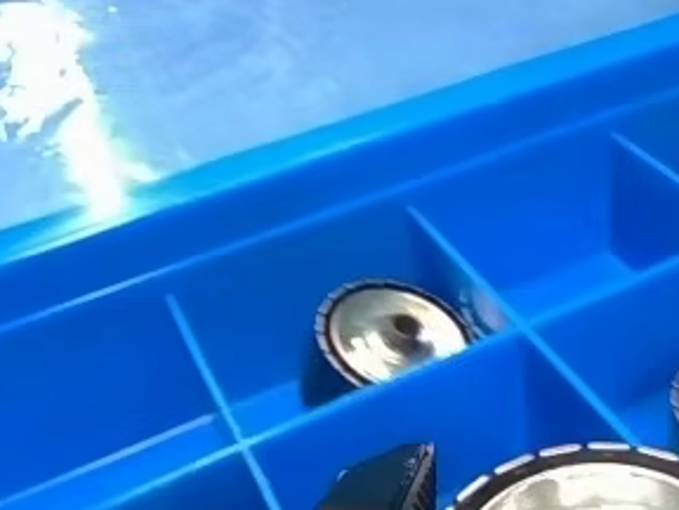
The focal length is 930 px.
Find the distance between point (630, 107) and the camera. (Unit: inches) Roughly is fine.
approximately 9 in
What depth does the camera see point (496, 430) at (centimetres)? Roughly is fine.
approximately 18 cm
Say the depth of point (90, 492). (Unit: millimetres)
approximately 194 mm
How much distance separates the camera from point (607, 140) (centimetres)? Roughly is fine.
approximately 22 cm
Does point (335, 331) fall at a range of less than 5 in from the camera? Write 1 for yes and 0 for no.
0
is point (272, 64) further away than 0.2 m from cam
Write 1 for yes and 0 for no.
1
